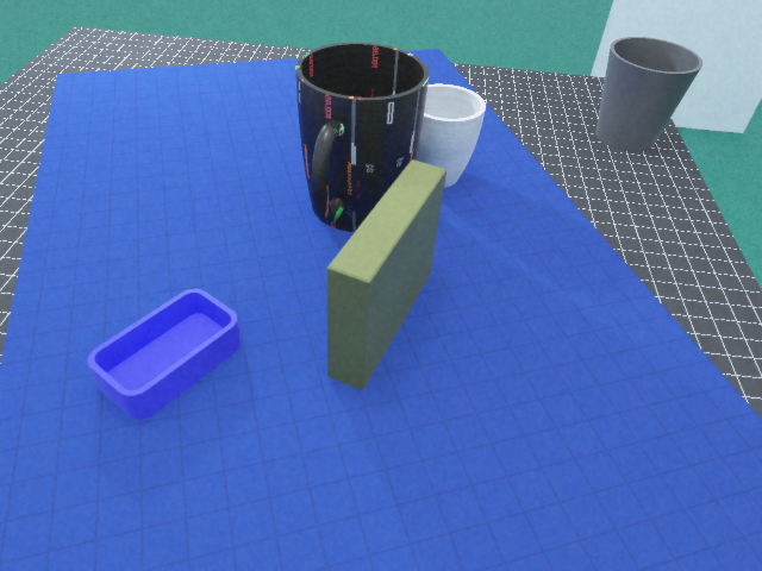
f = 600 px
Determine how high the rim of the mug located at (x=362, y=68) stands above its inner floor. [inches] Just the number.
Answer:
3.8
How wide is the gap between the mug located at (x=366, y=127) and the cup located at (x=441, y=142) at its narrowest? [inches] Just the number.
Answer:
0.2
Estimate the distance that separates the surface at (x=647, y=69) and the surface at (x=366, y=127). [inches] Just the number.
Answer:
9.9
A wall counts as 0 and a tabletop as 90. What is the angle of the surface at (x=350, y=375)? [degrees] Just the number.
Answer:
0
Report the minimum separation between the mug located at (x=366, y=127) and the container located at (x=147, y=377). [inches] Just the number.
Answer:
3.2
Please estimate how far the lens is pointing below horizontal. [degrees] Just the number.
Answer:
44
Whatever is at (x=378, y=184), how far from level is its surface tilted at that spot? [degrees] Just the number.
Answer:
85
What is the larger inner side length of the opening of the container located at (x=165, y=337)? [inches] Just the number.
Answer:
2.6
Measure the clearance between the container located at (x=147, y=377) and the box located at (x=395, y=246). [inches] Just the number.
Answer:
2.1
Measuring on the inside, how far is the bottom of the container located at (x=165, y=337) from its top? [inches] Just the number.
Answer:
0.7
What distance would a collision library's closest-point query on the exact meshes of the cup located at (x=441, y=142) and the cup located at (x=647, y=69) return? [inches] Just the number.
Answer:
5.0
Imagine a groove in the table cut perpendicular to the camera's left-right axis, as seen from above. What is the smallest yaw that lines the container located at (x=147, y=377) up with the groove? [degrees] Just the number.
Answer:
35
